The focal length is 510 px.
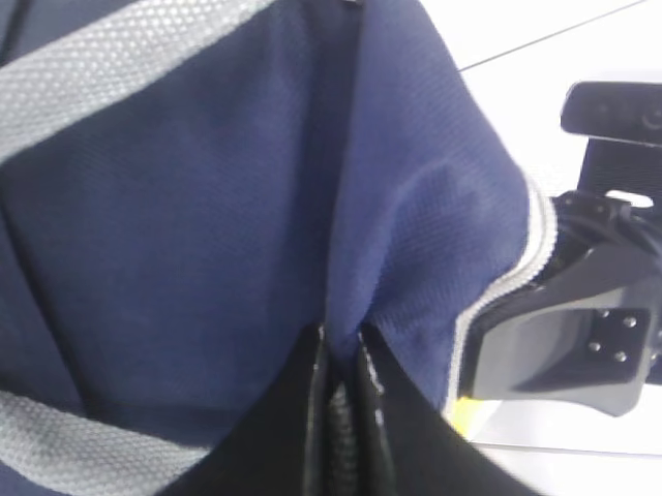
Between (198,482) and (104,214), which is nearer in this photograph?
(198,482)

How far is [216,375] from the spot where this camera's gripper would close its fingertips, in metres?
0.040

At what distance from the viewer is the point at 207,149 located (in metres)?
0.131

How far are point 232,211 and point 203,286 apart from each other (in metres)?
0.022

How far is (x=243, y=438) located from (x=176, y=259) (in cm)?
7.2

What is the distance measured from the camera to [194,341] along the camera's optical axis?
0.140 metres

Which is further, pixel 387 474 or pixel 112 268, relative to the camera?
pixel 112 268

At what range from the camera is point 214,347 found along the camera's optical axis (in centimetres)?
14.0

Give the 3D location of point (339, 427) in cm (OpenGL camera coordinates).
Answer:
(0.2, -3.8, -10.0)

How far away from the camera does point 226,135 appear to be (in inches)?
5.14

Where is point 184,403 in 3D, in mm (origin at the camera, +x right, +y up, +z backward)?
(-41, -48, -143)

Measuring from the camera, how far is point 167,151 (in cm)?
13.2

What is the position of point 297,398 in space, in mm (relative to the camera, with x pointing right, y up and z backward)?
(-6, -28, -85)

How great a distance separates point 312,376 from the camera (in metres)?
0.092

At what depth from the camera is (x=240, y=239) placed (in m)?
0.134

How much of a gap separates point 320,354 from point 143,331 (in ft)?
0.208

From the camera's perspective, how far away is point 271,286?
136 millimetres

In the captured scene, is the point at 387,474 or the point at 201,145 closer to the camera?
the point at 387,474

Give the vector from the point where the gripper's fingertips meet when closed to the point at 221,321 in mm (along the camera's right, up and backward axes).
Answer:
(-32, 7, -18)

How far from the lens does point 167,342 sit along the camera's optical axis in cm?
14.1

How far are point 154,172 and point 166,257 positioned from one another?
0.023m

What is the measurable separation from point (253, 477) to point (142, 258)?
87 mm

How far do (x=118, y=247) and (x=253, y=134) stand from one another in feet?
0.156
